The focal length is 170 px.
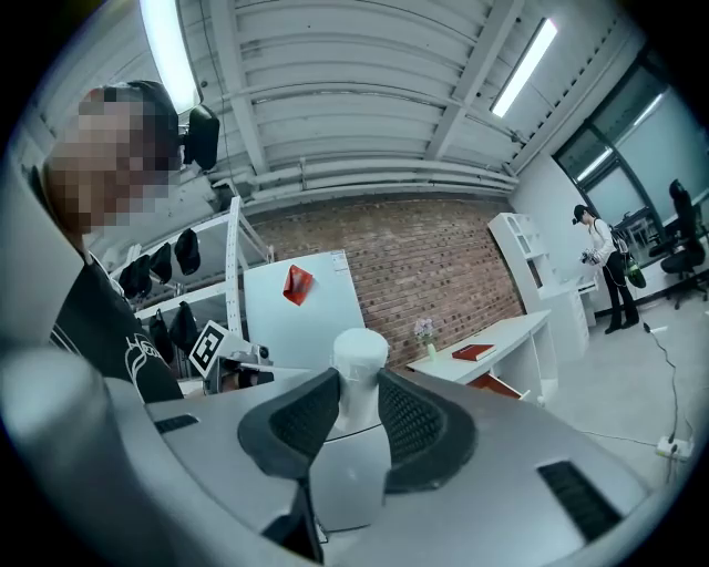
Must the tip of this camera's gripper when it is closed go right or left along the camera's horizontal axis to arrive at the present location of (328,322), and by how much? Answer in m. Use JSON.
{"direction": "left", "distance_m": 0.125}

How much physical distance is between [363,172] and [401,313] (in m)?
1.564

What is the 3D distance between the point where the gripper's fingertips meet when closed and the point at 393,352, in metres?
1.385

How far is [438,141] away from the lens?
1.518 meters

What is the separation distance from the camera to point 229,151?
116.9 centimetres

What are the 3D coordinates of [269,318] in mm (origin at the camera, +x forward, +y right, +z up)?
(708, -404, -159)

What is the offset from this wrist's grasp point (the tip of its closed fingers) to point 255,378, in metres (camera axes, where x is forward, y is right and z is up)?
(0.058, -0.114, -0.059)

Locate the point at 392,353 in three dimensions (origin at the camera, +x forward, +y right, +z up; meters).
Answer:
(1.340, 0.300, -0.596)

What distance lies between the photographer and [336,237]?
162.3 cm

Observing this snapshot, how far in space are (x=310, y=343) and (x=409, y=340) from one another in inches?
38.91

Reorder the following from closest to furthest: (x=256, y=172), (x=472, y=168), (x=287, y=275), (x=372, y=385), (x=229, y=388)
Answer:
1. (x=372, y=385)
2. (x=229, y=388)
3. (x=287, y=275)
4. (x=256, y=172)
5. (x=472, y=168)

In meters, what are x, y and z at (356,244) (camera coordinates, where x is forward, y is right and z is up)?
(1.626, -0.013, 0.396)

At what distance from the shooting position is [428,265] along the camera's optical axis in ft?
5.420

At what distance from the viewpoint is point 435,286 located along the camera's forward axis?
5.213 ft

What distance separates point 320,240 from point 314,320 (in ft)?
3.464

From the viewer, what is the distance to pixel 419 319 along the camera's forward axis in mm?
1462

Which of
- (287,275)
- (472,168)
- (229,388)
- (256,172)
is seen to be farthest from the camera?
(472,168)

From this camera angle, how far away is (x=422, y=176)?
1.716m

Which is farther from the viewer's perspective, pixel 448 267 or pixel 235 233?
pixel 448 267

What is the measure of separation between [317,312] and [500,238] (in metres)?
2.454

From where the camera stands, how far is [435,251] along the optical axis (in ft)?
5.649

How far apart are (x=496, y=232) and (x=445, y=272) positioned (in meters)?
1.121

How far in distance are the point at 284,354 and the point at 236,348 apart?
1.785 ft

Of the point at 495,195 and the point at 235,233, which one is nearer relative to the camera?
the point at 235,233

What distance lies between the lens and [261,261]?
130.4 centimetres

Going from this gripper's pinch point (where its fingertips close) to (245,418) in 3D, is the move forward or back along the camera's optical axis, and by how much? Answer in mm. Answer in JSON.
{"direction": "back", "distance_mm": 58}

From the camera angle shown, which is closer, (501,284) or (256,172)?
(256,172)
